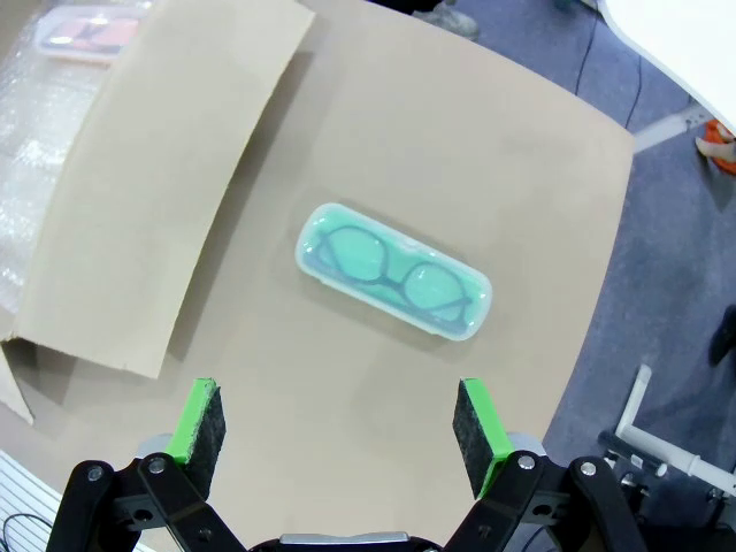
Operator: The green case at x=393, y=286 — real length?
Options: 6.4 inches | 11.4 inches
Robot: 6.4 inches
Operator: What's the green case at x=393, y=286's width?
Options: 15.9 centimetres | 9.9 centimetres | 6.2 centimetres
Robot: 6.2 centimetres
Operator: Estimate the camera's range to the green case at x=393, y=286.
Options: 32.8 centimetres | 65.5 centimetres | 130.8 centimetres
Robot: 32.8 centimetres
